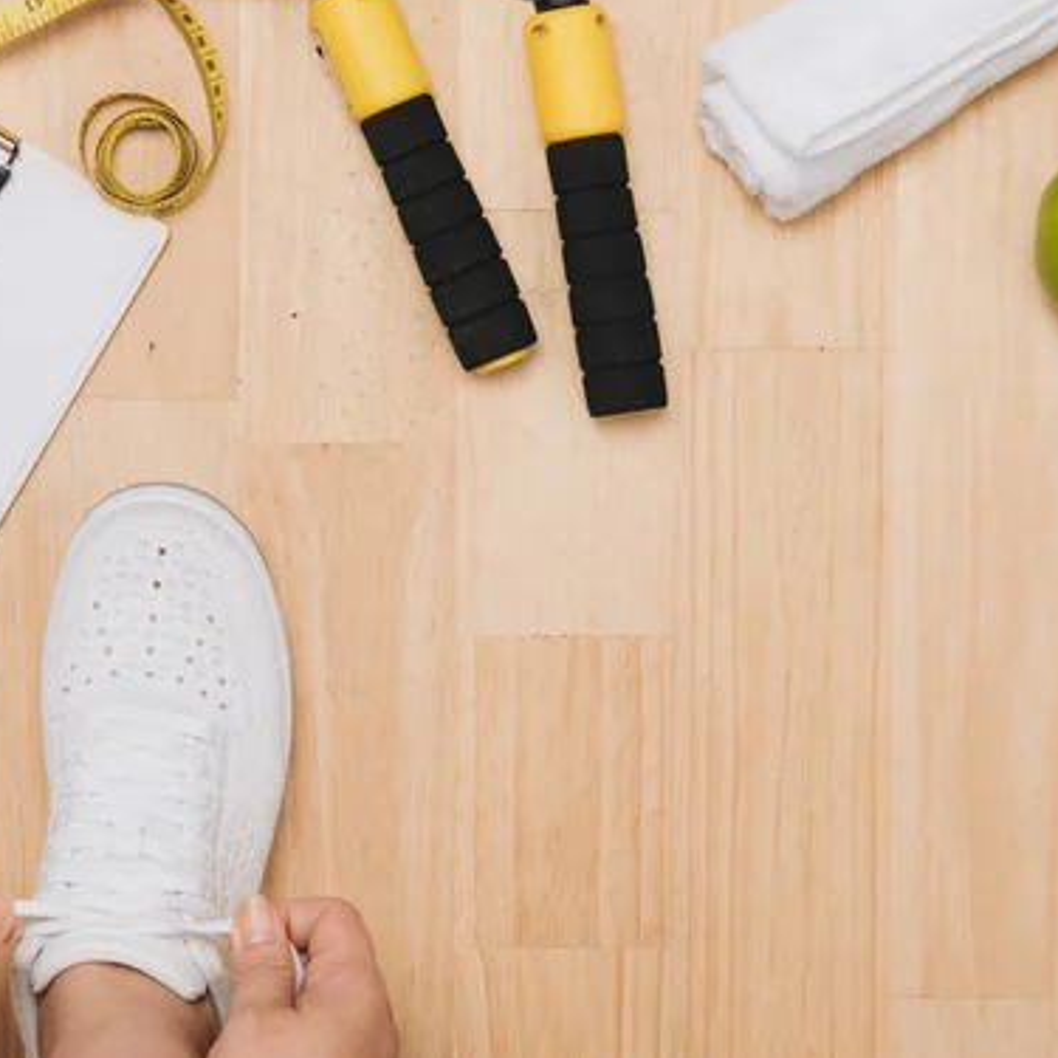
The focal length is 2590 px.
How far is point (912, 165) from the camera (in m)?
1.008
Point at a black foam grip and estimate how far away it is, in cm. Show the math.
Pixel: (607, 277)
Endpoints: (585, 139), (630, 410)
Size in pixels = √((630 - 585)² + (410 - 139)²) = 275 px
Physical size ≈ 10.4 cm
Distance from the camera = focal length × physical size / size in pixels = 2590 × 10.4 / 275 = 97.9 cm
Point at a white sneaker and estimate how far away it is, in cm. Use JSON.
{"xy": [153, 746], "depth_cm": 101.5}
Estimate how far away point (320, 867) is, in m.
1.024
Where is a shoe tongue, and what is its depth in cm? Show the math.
Pixel: (114, 952)
Endpoints: (18, 946), (204, 963)
Size in pixels = √((204 - 18)² + (963 - 946)²) = 187 px
Physical size ≈ 6.9 cm
Distance from the camera = focal length × physical size / size in pixels = 2590 × 6.9 / 187 = 95.6 cm
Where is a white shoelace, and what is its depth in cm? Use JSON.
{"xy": [136, 926], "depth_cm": 96.3}
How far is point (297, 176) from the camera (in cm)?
100.9
